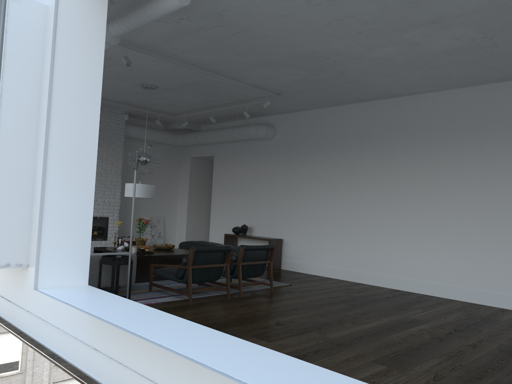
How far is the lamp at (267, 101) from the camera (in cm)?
747.4
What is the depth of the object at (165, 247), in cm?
781.3
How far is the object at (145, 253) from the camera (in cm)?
698.5
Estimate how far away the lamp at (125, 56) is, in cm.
561.1
